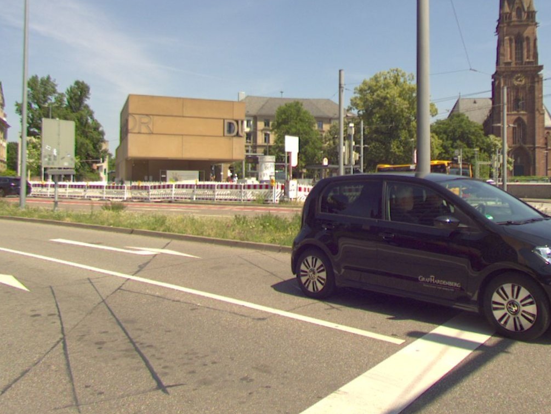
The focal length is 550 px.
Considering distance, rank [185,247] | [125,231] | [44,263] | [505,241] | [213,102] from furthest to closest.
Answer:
[213,102]
[125,231]
[185,247]
[44,263]
[505,241]

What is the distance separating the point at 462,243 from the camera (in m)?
5.07

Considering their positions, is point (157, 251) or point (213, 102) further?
point (213, 102)

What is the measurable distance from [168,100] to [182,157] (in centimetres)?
451

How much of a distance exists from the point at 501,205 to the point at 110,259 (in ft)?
22.5

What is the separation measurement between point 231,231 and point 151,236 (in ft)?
6.02

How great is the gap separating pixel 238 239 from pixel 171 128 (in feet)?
108

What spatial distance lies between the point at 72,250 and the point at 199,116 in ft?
109

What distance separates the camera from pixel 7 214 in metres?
20.9

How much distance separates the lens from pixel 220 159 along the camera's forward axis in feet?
146

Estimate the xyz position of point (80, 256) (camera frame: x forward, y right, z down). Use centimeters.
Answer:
(1052, -359, 86)

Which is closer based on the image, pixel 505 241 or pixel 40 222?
pixel 505 241

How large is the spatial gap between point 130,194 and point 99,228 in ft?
72.7

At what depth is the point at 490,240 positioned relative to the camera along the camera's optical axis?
4.95 metres

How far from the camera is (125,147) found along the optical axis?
147ft

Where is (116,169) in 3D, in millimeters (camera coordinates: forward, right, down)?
(59129, -16693, -3914)

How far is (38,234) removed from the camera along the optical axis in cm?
1488

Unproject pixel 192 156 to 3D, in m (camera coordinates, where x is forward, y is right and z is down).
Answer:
(43.71, -6.48, -3.95)

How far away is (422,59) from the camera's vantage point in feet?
33.3

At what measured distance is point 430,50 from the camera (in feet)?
33.5

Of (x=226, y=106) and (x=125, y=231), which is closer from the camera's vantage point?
(x=125, y=231)

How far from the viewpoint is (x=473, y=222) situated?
16.5 ft

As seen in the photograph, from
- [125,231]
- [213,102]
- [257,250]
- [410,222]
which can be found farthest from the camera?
[213,102]
